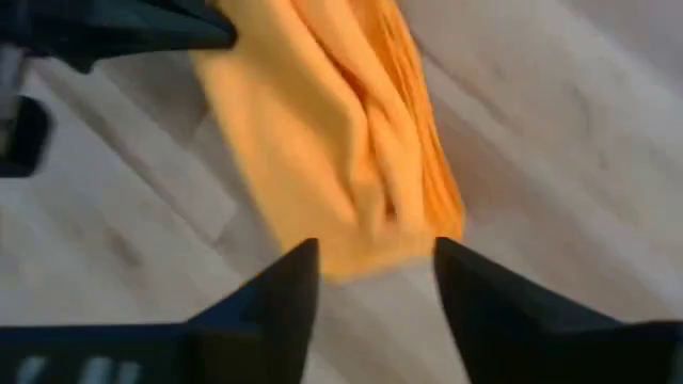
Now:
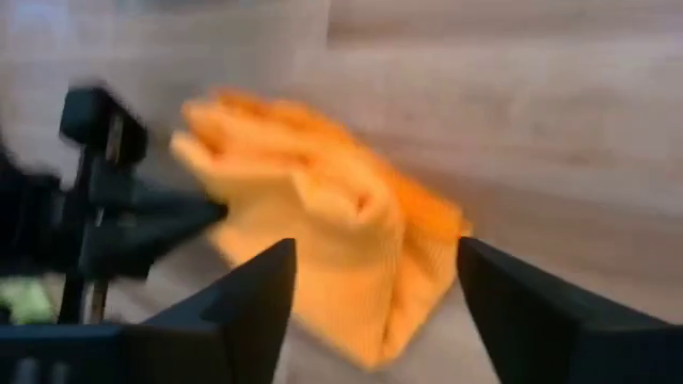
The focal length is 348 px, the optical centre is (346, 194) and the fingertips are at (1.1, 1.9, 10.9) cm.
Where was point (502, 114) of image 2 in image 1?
[588, 129]
